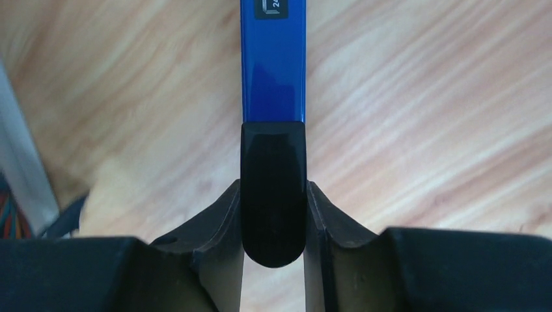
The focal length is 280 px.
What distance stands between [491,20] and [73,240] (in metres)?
0.202

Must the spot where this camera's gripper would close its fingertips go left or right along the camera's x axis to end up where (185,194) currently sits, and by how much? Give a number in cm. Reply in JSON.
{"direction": "left", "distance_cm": 5.7}

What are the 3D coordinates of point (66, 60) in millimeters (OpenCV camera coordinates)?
(-128, -58, 170)

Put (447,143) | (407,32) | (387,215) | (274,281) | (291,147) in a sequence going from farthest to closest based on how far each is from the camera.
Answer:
(274,281), (387,215), (447,143), (407,32), (291,147)

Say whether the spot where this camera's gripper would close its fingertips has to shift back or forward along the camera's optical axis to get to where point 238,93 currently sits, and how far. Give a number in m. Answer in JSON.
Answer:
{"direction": "forward", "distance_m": 0.023}

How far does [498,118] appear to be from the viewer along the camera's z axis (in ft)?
0.550

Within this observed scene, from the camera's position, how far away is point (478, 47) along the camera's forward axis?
6.09 inches

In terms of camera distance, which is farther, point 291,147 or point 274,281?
point 274,281

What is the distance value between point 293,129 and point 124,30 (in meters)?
0.120

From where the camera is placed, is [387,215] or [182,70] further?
[387,215]

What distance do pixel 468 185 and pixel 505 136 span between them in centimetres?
3.7

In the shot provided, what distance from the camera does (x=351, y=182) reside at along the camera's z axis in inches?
7.41

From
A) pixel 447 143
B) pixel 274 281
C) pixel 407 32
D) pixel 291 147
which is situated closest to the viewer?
pixel 291 147

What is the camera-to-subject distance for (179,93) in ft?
0.570

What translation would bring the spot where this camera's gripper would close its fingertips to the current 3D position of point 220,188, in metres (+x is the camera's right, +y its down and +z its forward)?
(-0.031, 0.006, 0.047)

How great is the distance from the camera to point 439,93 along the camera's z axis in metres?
0.165

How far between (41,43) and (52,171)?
88mm

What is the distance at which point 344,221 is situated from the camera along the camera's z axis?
8.9 cm

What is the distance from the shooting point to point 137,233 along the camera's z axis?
214mm

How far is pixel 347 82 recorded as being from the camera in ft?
0.543

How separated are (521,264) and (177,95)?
0.175 meters

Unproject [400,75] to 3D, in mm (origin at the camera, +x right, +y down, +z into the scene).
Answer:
(74, -46, 162)

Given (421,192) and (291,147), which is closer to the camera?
(291,147)

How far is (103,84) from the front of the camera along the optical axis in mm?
174

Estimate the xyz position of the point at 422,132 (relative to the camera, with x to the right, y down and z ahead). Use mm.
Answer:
(93, -13, 174)

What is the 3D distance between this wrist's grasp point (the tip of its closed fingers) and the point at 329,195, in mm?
63

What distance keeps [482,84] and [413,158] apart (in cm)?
5.7
